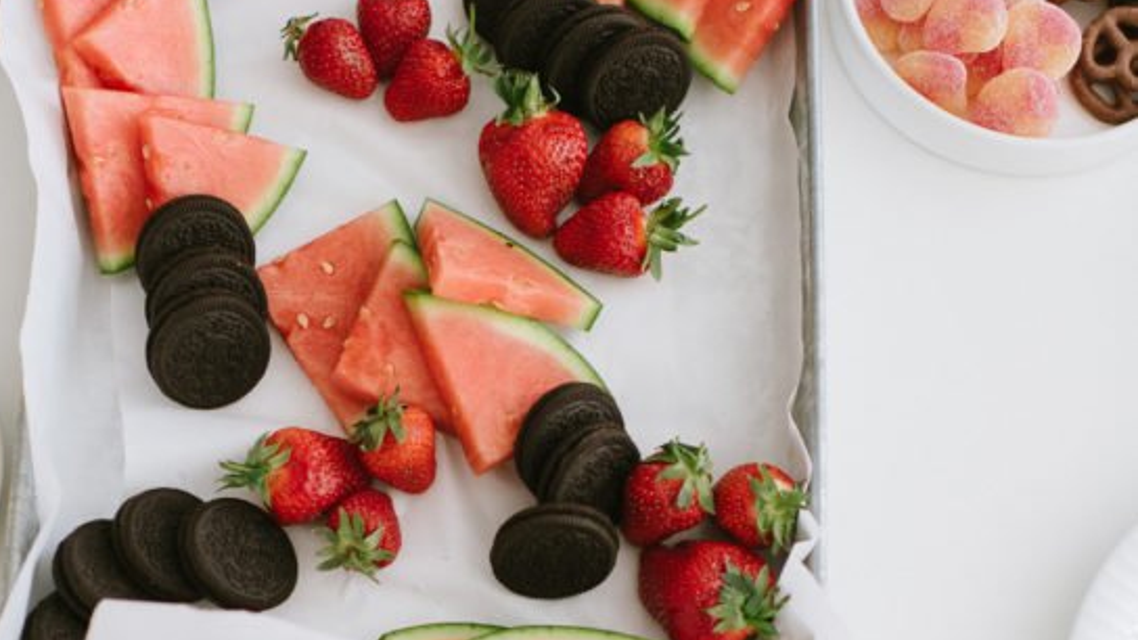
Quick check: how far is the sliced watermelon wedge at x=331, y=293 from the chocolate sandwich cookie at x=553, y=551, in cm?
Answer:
12.9 cm
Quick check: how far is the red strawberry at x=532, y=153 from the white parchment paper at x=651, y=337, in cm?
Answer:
7.8 cm
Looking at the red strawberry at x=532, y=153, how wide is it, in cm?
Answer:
3.8 cm
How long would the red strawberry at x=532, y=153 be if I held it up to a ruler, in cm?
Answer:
5.7 cm
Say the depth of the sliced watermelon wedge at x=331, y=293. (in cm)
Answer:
94.3 cm
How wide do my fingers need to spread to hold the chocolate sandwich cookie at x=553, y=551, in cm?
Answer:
4.4 cm
